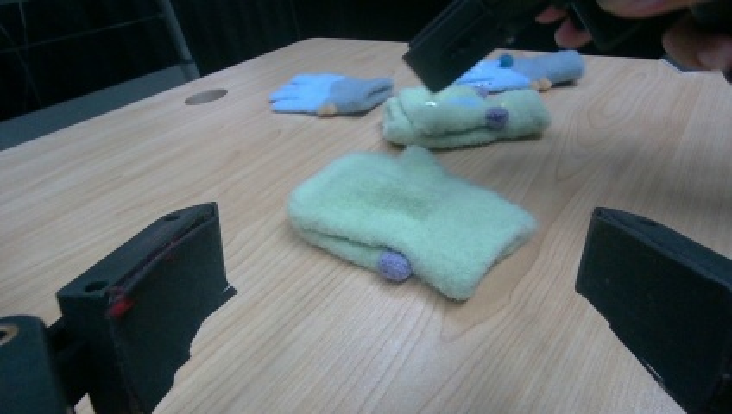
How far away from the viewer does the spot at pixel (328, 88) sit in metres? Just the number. 0.365
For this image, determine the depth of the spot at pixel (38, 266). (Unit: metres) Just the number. 0.215
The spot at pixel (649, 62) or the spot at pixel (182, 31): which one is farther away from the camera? spot at pixel (182, 31)
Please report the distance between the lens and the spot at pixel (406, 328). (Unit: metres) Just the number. 0.151
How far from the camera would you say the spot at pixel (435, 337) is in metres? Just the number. 0.146
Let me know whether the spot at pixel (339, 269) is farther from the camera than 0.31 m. no
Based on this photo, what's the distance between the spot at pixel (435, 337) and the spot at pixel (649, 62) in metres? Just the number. 0.374
